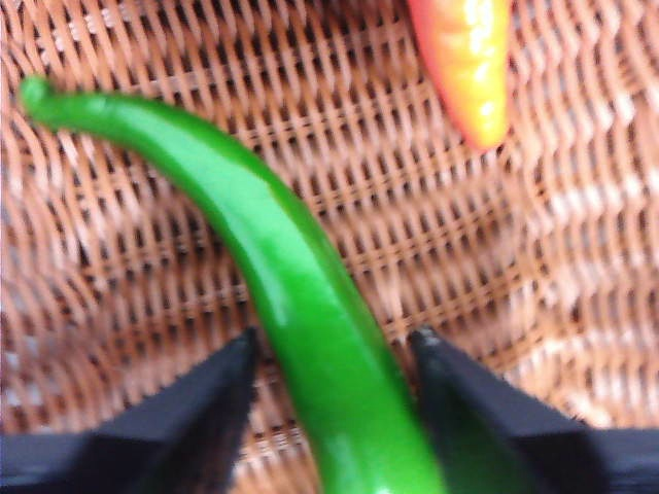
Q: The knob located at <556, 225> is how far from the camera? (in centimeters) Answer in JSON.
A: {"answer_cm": null}
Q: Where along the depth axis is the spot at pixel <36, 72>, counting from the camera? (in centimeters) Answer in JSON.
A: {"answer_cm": 13.7}
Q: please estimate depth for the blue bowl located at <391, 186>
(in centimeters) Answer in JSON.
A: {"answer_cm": null}
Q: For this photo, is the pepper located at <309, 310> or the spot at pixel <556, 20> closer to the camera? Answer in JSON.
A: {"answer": "pepper located at <309, 310>"}
